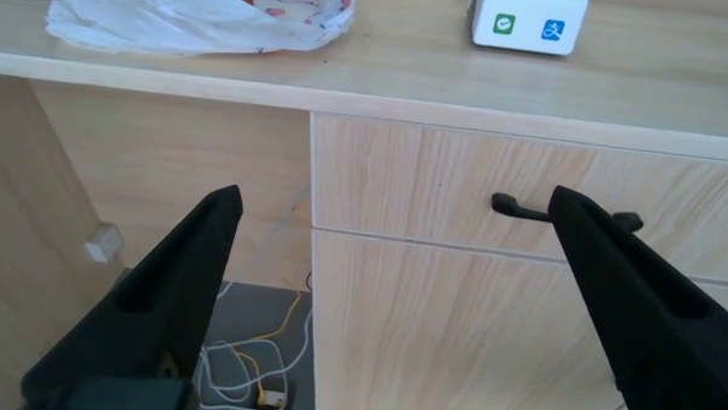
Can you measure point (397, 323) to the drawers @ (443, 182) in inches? approx. 8.7 inches
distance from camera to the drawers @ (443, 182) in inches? approx. 13.3 inches
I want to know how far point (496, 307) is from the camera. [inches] approx. 17.3 inches
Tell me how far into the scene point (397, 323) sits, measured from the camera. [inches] approx. 19.1 inches
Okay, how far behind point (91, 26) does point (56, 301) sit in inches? approx. 27.5 inches
